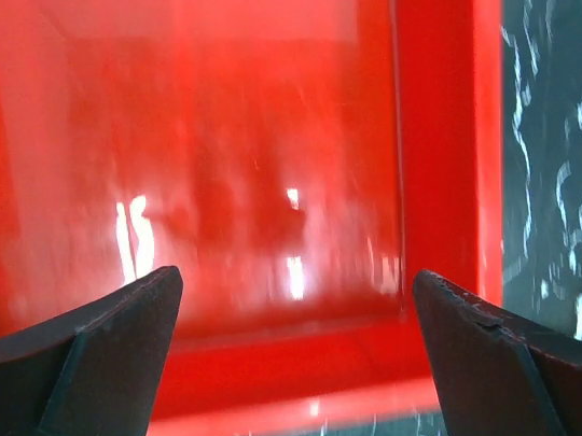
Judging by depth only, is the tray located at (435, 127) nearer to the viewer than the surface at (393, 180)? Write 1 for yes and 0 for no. 1
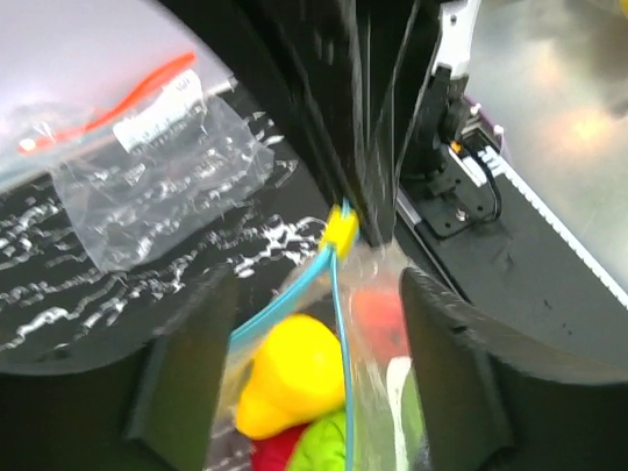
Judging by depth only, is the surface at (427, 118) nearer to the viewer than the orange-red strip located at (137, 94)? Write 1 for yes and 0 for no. 1
